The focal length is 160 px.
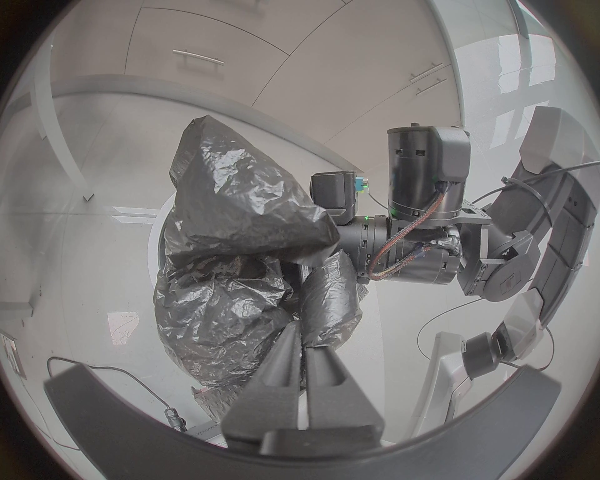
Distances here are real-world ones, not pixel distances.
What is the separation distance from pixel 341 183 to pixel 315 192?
0.02m

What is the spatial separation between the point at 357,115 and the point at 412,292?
89.6cm

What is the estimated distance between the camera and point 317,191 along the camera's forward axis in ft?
0.43

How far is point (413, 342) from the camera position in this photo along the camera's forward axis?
695 millimetres

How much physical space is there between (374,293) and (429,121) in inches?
38.08

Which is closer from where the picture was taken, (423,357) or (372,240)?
(372,240)

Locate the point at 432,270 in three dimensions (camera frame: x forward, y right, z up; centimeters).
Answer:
(10.6, 10.5, -2.4)

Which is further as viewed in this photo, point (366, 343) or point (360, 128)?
point (366, 343)

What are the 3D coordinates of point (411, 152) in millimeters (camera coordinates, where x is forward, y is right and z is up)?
(79, 68, 54)

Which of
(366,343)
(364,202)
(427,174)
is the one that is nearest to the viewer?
(427,174)

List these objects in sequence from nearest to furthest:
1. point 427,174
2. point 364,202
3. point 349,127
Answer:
point 427,174
point 349,127
point 364,202

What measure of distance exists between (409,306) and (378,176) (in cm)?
78.0

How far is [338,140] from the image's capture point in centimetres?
69.0

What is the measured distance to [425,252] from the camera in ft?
0.34

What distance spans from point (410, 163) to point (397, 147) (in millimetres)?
14

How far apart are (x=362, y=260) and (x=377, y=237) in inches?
0.87

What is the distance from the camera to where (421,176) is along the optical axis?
0.08m

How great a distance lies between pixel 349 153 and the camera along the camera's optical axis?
788 mm

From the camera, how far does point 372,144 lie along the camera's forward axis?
71.7 centimetres

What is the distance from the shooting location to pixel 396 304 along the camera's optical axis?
799 mm

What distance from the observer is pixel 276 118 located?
52.9cm

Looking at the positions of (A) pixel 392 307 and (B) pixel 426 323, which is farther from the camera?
(A) pixel 392 307

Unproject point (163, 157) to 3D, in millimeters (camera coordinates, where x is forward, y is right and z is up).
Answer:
(341, -387, 234)
